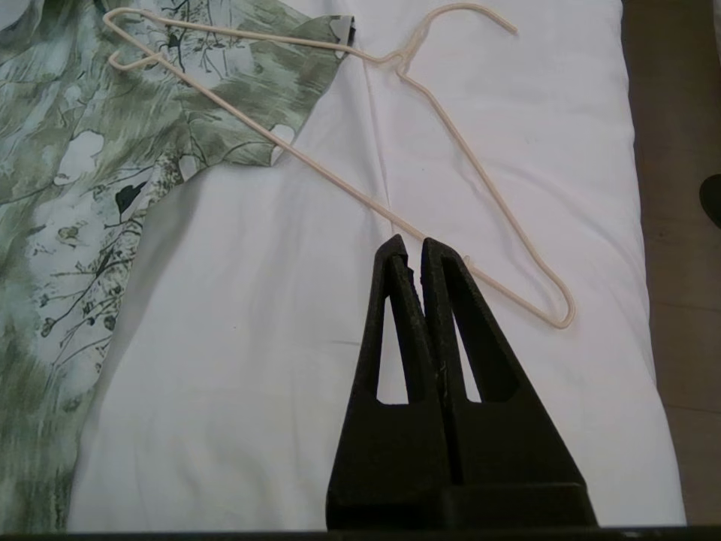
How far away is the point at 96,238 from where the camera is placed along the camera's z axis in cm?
28.7

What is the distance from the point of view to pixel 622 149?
0.34m

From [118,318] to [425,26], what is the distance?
0.30 metres

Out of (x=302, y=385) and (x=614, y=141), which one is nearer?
(x=302, y=385)

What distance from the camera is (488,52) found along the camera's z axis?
36.2cm

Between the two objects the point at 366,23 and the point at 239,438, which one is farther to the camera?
the point at 366,23

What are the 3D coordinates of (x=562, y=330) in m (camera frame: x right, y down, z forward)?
(0.113, 0.034, 0.267)

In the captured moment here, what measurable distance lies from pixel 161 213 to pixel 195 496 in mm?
166

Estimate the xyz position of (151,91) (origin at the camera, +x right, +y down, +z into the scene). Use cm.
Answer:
(-14.8, -12.7, 35.0)

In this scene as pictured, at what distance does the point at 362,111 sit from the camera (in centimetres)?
34.0

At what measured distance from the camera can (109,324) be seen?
260 millimetres

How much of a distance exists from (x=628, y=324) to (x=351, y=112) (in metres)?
0.23

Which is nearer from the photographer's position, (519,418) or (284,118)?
(519,418)

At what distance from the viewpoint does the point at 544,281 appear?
28.2 centimetres

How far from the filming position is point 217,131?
1.069 feet

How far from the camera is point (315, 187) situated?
0.32 m

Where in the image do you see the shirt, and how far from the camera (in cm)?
(35,210), 30.2 cm

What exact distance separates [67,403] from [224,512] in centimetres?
9.8
